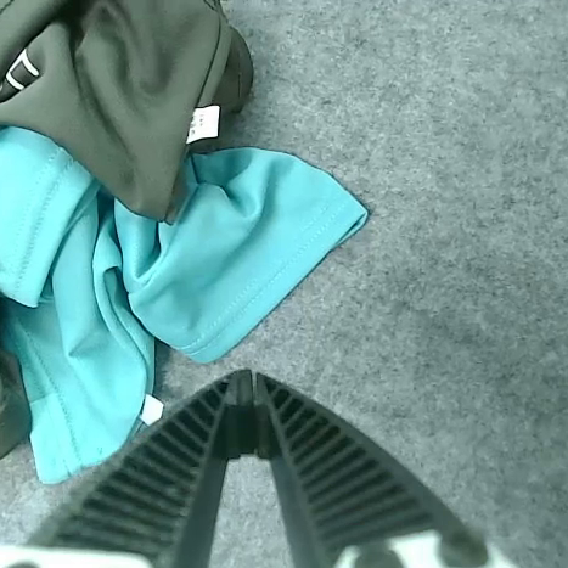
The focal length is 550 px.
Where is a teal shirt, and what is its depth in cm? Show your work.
Location: (90, 280)
Opposite edges: (10, 128), (214, 358)
Apparent size = √((214 − 10)² + (358 − 128)²) = 307 px
Real size ≈ 12.8 cm
Depth = focal length × real size ÷ apparent size = 550 × 12.8 ÷ 307 = 22.9 cm
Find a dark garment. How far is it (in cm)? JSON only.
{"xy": [125, 67], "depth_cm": 21.4}
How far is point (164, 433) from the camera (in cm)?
10.8
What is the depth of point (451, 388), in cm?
26.0
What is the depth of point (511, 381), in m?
0.260
